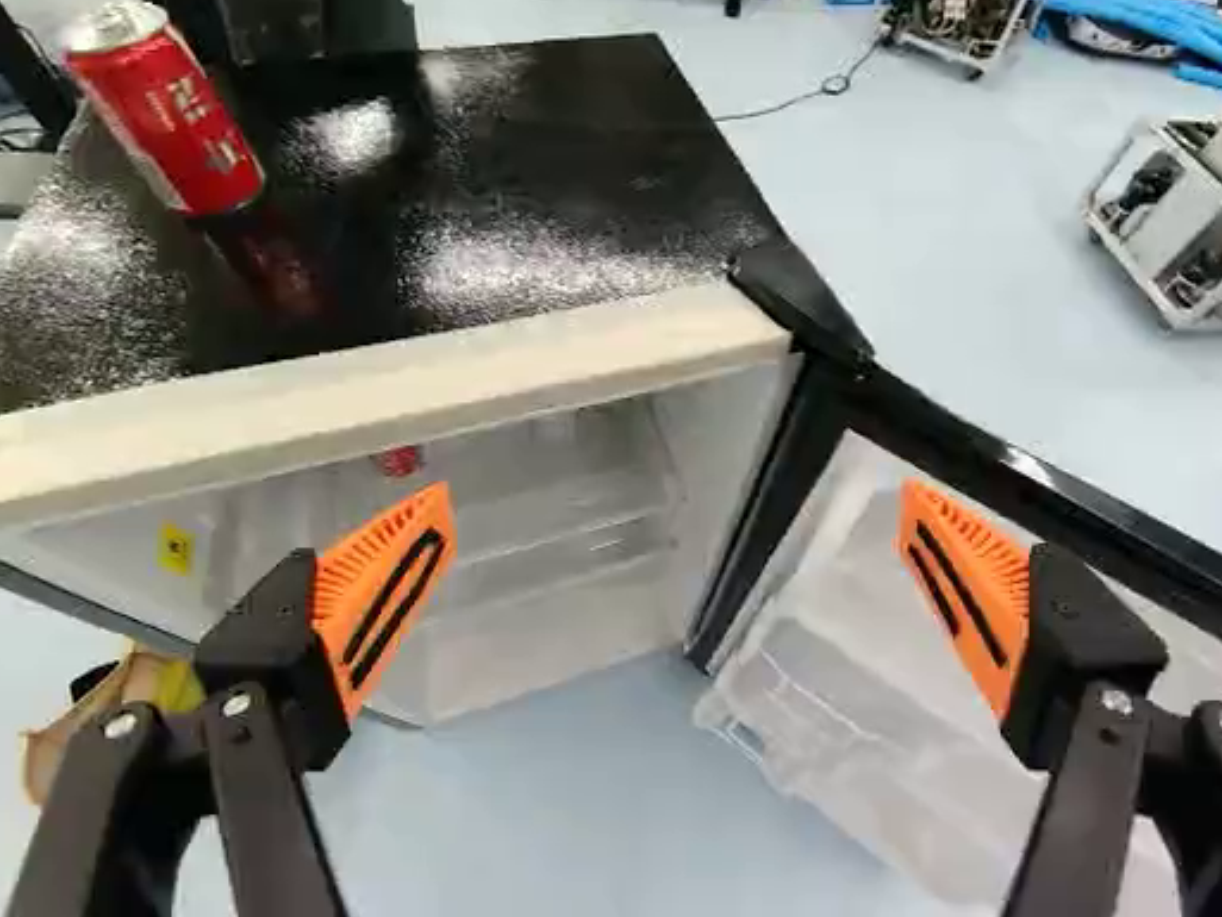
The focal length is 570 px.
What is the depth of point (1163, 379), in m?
1.389
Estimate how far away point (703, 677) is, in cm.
93.4
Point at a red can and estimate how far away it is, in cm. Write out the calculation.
Location: (148, 86)
Endpoints: (119, 141), (208, 81)
Apparent size = √((208 - 119)² + (141 - 81)²) = 107 px
Actual size ≈ 5.6 cm
Depth = focal length · actual size / apparent size = 570 · 5.6 / 107 = 29.8 cm
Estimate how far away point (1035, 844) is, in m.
0.084
